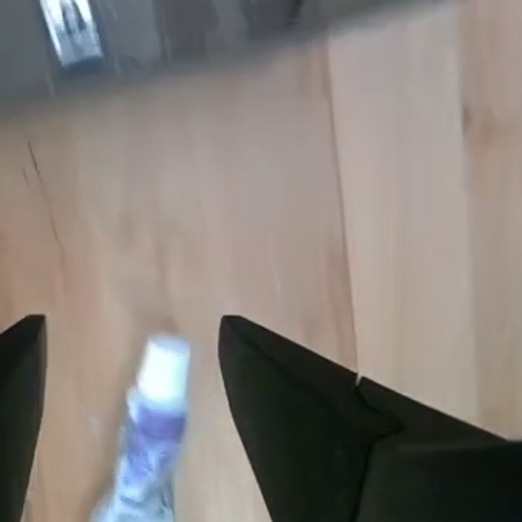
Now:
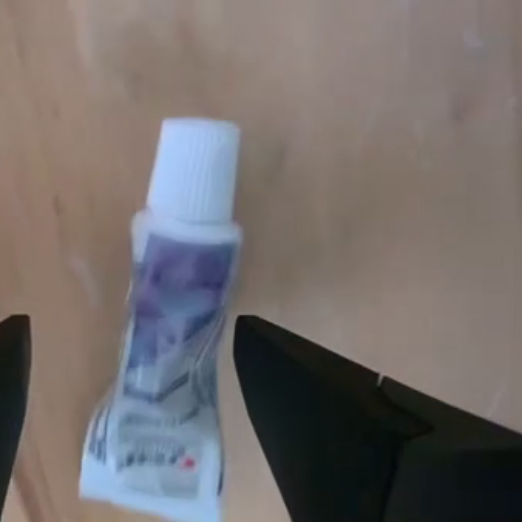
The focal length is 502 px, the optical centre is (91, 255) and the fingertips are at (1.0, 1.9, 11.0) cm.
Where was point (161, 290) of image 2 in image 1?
[145, 438]
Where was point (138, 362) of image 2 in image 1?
[128, 481]
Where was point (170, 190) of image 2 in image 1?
[153, 381]
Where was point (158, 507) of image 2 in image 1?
out of view
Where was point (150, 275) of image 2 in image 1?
[140, 429]
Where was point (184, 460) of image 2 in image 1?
out of view
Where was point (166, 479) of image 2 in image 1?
out of view
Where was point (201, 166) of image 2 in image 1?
[170, 370]
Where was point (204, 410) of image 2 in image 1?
[167, 511]
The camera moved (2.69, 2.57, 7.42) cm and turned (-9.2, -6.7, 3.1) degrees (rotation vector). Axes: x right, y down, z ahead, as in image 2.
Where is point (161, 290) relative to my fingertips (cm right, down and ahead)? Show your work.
In image 1: (145, 438)
Lens distortion: small
With the camera's turn undone = (145, 438) rotated by (9.2, 6.7, -3.1) degrees = (209, 349)
Parallax in y = 349 - 290 = 59 px
Pixels from centre = 349 - 255 = 94 px
Depth = (focal length * move down - pixels from centre * move ahead) / parallax = (502 * 2.57 - 94 * 7.42) / 59 = (1290.14 - 697.48) / 59 = 592.66 / 59 = 10.0 cm
Right of the camera = (x - centre x) * depth / focal length = (161 - 91) * 10.0 / 502 = 1.4 cm
Down from the camera = (y - centre y) * depth / focal length = (290 - 255) * 10.0 / 502 = 0.7 cm
Offset = (right, down, depth) - fingertips = (1.4, 0.7, 10.0) - (1.0, 1.9, 11.0) = (0.4, -1.2, -1.0) cm
Between the fingers? maybe
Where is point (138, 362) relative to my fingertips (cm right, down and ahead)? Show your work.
In image 1: (128, 481)
Lens distortion: small
With the camera's turn undone = (128, 481) rotated by (9.2, 6.7, -3.1) degrees = (194, 389)
Parallax in x = 194 - 138 = 56 px
Pixels from centre = 194 - 91 = 103 px
Depth = (focal length * move right - pixels from centre * move ahead) / parallax = (502 * 2.69 - 103 * 7.42) / 56 = (1350.38 - 764.26) / 56 = 586.12 / 56 = 10.5 cm
Right of the camera = (x - centre x) * depth / focal length = (138 - 91) * 10.5 / 502 = 1.0 cm
Down from the camera = (y - centre y) * depth / focal length = (362 - 255) * 10.5 / 502 = 2.2 cm
Offset = (right, down, depth) - fingertips = (1.0, 2.2, 10.5) - (1.0, 1.9, 11.0) = (0.0, 0.3, -0.5) cm
Between the fingers? yes
